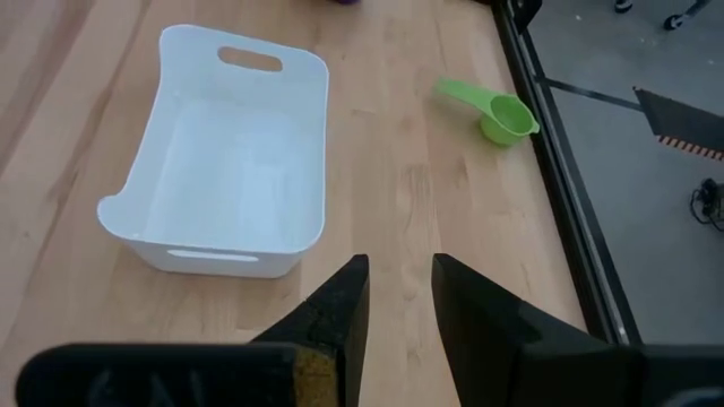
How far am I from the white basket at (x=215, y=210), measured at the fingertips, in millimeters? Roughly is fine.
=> 249
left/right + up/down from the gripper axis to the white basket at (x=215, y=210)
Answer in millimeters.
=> left 139 / down 59
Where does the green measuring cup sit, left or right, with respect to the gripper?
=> right
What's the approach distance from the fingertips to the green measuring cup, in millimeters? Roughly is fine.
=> 379
